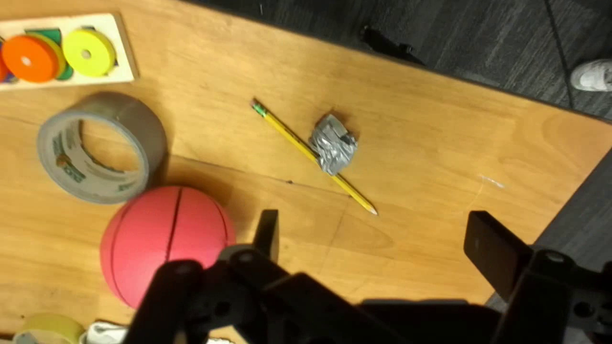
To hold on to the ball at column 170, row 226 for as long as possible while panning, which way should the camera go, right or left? left
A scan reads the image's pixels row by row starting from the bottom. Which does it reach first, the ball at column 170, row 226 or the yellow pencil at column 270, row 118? the ball
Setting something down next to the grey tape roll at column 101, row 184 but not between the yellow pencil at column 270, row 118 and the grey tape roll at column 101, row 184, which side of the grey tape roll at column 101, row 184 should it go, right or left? left
